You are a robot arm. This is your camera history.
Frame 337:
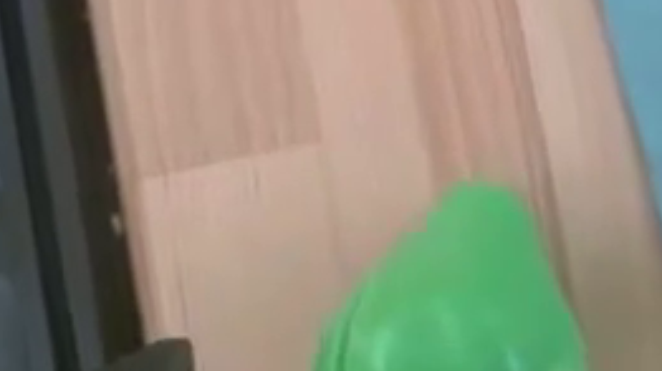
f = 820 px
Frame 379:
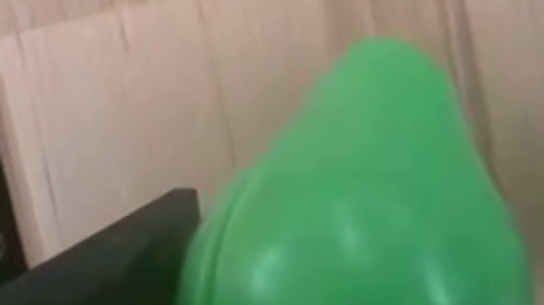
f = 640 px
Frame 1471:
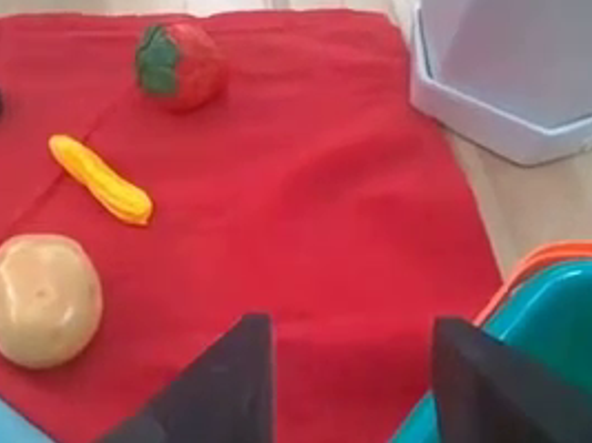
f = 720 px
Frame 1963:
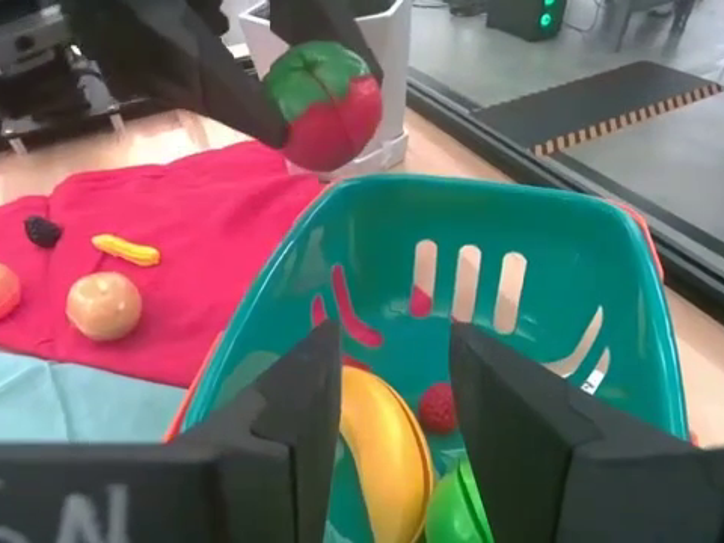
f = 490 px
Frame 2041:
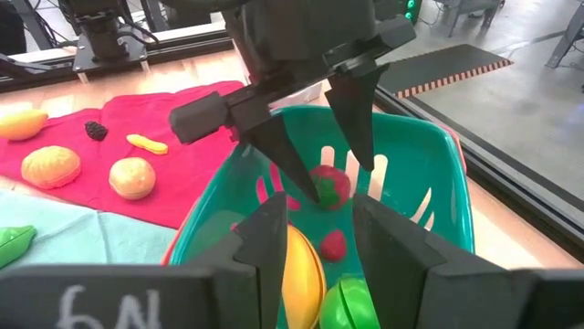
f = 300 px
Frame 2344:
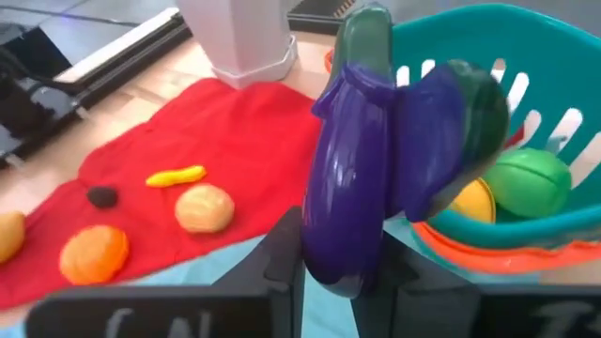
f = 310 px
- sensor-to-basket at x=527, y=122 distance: 267 millimetres
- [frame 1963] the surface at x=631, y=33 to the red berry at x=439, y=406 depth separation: 2852 millimetres
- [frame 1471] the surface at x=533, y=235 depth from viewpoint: 332 millimetres
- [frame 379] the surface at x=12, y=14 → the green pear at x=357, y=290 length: 90 millimetres
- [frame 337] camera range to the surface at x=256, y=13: 186 millimetres
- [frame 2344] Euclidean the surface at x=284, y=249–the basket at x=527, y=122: 291 millimetres
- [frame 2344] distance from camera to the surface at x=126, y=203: 326 millimetres
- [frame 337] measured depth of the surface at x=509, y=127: 168 millimetres
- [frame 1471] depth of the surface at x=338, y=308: 292 millimetres
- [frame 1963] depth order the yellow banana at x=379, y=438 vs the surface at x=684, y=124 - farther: The surface at x=684, y=124
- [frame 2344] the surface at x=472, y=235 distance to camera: 143 millimetres
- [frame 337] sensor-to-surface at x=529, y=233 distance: 150 millimetres
